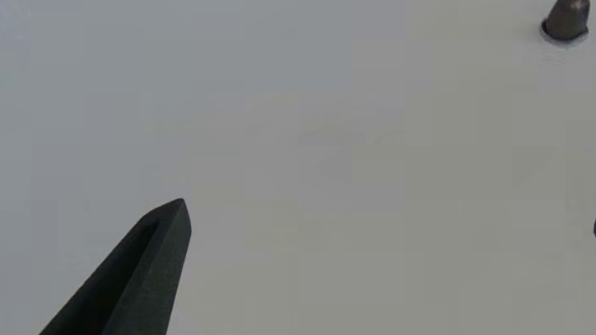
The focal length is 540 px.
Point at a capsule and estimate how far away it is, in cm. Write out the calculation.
Pixel: (567, 17)
Endpoints: (548, 14), (588, 19)
Size in pixels = sqrt((588 - 548)^2 + (19 - 14)^2) = 40 px
Actual size: about 2.9 cm
Distance = focal length * actual size / size in pixels = 540 * 2.9 / 40 = 39.1 cm
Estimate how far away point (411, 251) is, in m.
0.312
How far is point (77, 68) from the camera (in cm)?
41.9
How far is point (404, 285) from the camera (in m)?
0.300
